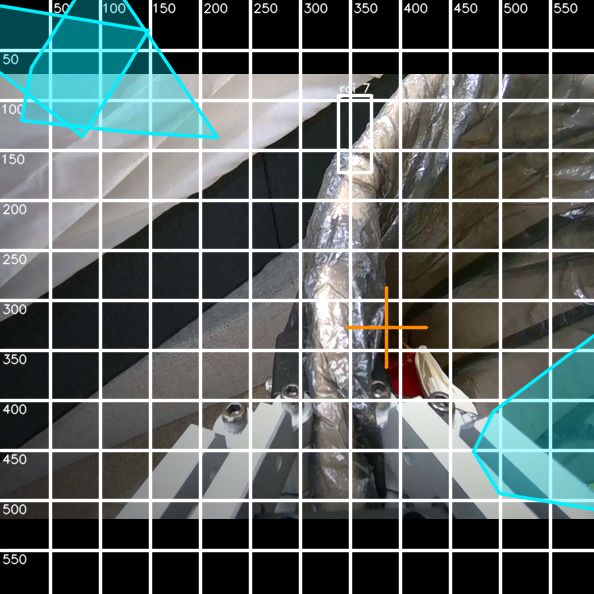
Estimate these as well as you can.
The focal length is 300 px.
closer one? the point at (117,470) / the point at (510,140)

The point at (510,140).

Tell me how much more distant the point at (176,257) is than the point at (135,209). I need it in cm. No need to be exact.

7 centimetres.

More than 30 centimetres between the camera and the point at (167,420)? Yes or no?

Yes.

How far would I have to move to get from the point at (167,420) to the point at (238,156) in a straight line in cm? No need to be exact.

39 centimetres.

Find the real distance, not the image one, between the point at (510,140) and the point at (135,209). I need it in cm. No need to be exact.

30 centimetres.

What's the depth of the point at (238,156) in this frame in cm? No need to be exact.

32 centimetres.

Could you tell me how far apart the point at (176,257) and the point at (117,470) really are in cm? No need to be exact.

36 centimetres.

